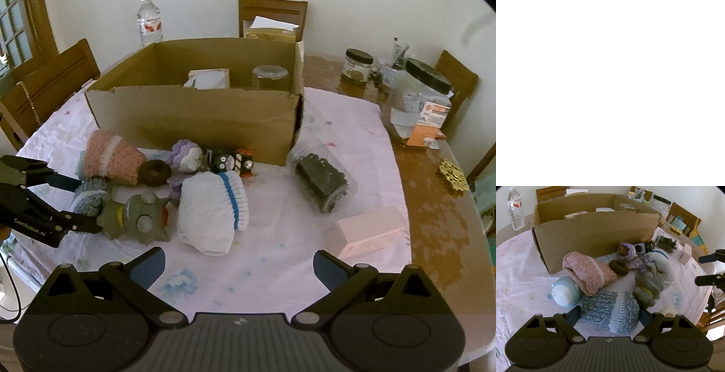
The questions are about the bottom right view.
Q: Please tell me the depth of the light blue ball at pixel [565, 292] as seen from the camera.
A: Roughly 0.131 m.
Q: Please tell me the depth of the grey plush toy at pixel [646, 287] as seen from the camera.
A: Roughly 0.160 m.
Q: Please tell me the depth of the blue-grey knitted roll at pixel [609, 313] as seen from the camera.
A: Roughly 0.127 m.
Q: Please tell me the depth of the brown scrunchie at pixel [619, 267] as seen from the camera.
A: Roughly 0.193 m.
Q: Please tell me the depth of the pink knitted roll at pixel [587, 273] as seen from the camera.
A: Roughly 0.130 m.
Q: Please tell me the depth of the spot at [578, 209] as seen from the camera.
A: Roughly 0.289 m.
